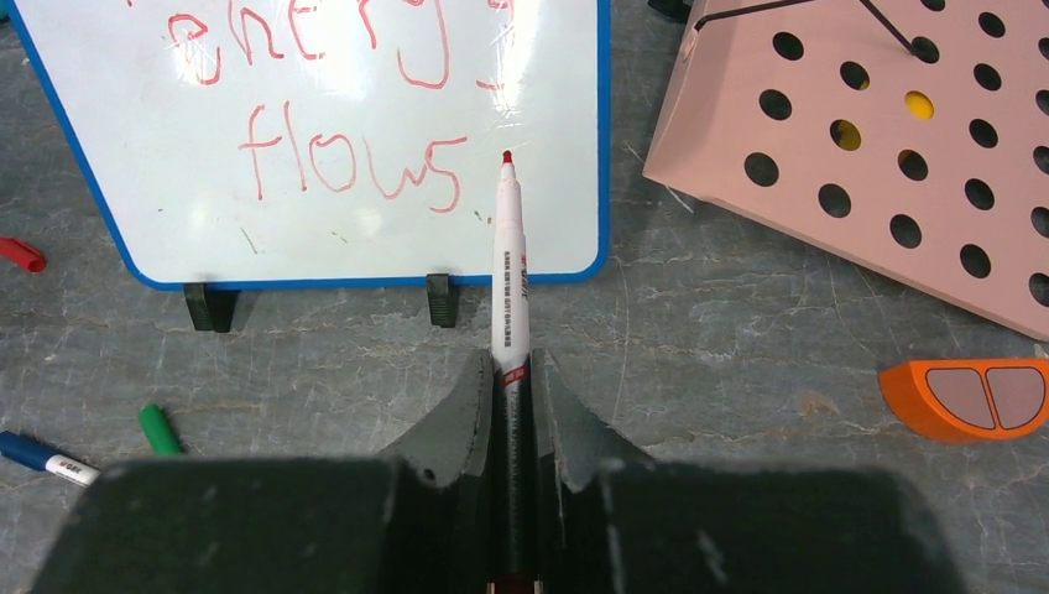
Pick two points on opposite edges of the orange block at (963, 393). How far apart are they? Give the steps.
Real size ≈ 4.0 cm
Opposite edges: (963, 360), (965, 442)
Apparent size = √((965 − 963)² + (442 − 360)²) = 82 px
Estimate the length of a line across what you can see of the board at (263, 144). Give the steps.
Real size ≈ 29.8 cm
Opposite edges: (71, 144), (607, 144)
Apparent size = 607 − 71 = 536 px
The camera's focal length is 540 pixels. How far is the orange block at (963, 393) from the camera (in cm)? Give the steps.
Distance from the camera = focal length × real size / apparent size = 540 × 4.0 / 82 = 26.3 cm
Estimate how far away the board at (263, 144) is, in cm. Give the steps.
Distance from the camera = focal length × real size / apparent size = 540 × 29.8 / 536 = 30.0 cm
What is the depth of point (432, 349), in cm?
32.7
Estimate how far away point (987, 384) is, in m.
0.257
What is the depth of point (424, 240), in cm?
30.7
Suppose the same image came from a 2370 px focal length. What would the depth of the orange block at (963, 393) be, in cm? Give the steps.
Distance from the camera = focal length × real size / apparent size = 2370 × 4.0 / 82 = 115.6 cm
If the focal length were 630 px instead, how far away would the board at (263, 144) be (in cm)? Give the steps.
Distance from the camera = focal length × real size / apparent size = 630 × 29.8 / 536 = 35.0 cm
